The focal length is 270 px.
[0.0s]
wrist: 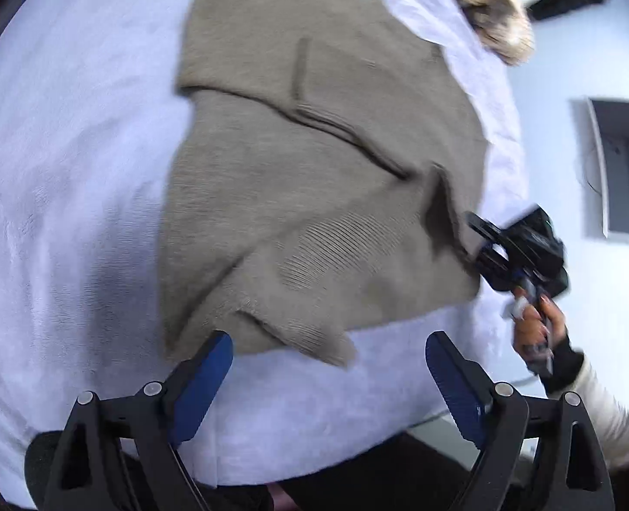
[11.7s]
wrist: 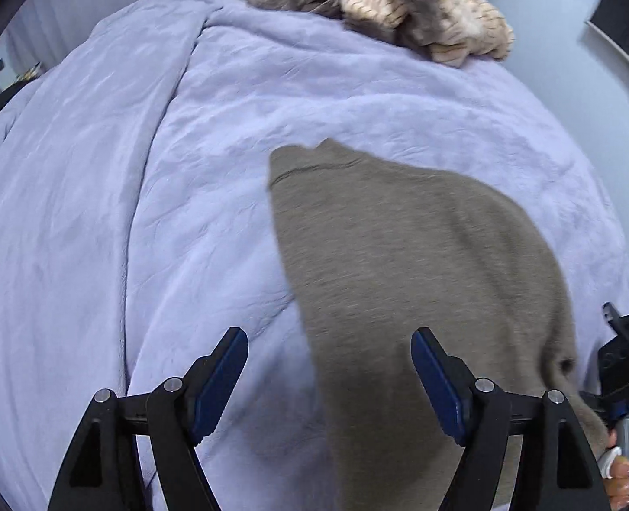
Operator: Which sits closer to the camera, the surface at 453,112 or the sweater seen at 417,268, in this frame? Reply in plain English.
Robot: Going with the sweater seen at 417,268.
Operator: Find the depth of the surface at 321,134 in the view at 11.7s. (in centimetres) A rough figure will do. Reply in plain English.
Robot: The surface at 321,134 in the view at 11.7s sits about 23 cm away.
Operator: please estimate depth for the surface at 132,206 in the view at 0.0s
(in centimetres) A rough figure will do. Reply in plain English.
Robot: Roughly 13 cm from the viewpoint.
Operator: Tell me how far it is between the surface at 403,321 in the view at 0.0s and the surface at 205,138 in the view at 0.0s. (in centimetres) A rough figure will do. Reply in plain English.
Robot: Best guess: 27 cm.
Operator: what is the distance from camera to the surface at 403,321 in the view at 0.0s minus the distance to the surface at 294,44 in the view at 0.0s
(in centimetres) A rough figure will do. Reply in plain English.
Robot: 11 cm.
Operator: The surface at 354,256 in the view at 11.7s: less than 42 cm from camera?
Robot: Yes.
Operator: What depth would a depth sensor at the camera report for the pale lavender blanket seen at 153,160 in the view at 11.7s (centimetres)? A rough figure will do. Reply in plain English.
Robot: I'd estimate 24 cm.
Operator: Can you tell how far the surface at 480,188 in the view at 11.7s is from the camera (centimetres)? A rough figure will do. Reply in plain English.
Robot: Maybe 21 cm.
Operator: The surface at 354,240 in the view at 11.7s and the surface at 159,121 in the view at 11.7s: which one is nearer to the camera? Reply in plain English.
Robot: Pretty sure it's the surface at 354,240 in the view at 11.7s.
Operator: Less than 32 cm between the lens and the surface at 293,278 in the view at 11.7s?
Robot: Yes.
